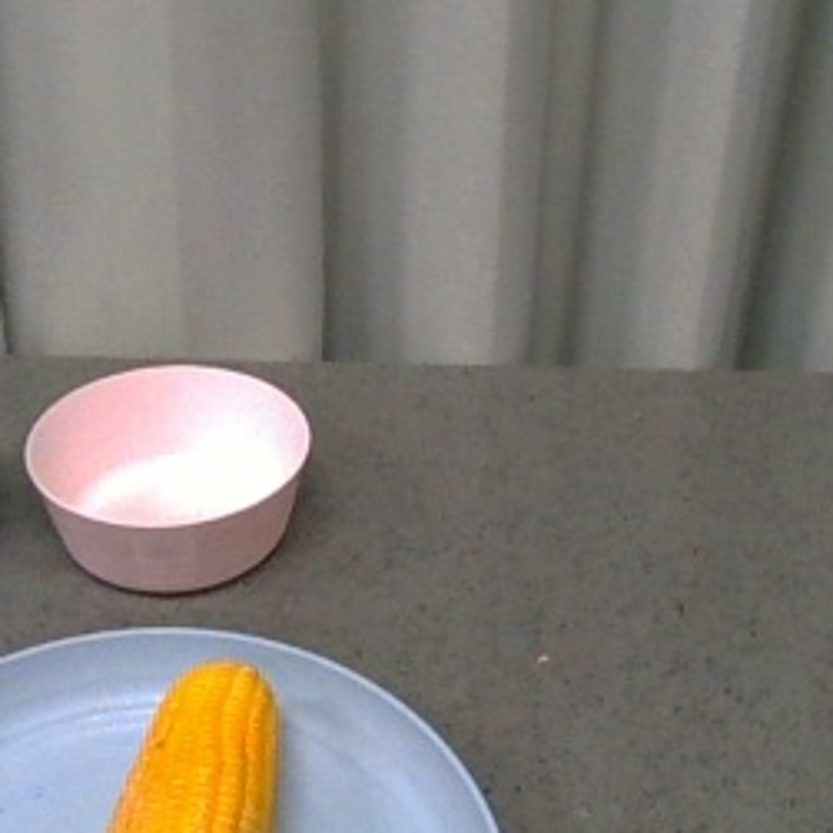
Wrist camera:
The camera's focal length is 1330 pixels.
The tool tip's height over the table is 0.280 m.
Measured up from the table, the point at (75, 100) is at 0.146 m.
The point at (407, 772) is 0.020 m above the table.
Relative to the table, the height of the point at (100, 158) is 0.117 m.
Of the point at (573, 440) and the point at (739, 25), the point at (739, 25) is higher.
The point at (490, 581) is 0.000 m above the table.
